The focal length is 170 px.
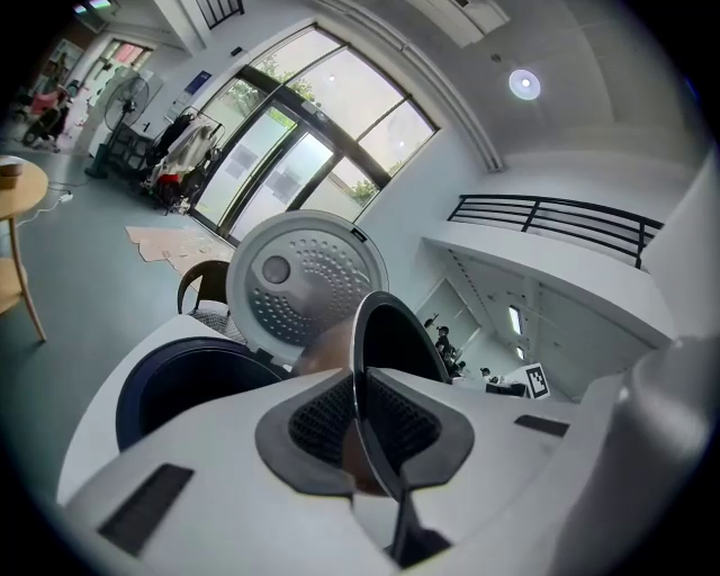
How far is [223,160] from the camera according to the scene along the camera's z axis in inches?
84.86

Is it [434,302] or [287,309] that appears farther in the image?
[434,302]

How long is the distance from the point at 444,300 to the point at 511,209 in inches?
114.32

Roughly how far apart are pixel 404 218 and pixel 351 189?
1191mm

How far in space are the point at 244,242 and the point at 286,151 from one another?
342.7 cm

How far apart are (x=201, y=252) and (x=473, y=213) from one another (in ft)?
15.82

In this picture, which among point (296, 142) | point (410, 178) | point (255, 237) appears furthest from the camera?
point (410, 178)

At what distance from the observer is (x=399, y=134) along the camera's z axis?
2.82 meters

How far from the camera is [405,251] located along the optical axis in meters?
3.52

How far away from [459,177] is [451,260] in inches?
79.71

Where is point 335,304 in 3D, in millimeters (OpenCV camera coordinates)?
(-41, 31, 295)

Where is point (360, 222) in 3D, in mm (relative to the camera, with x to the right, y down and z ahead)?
(27, -1191, 3052)

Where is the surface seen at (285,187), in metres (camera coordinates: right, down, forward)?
(-1.334, -1.794, 2.703)

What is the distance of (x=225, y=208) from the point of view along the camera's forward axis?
2504mm

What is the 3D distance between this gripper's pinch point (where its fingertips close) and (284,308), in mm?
213

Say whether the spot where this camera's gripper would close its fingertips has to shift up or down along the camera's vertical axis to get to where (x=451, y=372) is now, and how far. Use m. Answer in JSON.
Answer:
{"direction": "down", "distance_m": 2.616}

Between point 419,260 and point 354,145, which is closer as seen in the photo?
point 354,145

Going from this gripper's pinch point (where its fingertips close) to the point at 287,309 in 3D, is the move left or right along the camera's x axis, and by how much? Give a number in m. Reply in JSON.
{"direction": "left", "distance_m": 0.129}

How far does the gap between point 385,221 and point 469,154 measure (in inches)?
113.65

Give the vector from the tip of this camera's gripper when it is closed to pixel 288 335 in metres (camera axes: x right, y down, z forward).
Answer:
(-0.133, 0.034, 0.174)

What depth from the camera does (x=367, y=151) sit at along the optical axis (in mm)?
2814

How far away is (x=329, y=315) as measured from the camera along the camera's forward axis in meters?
0.30

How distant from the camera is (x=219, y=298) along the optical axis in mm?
949

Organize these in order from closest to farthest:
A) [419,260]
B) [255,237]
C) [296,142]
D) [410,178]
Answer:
[255,237]
[296,142]
[410,178]
[419,260]

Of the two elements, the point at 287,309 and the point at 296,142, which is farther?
the point at 296,142

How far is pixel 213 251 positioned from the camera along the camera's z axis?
2207 millimetres

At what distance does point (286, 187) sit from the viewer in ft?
8.88
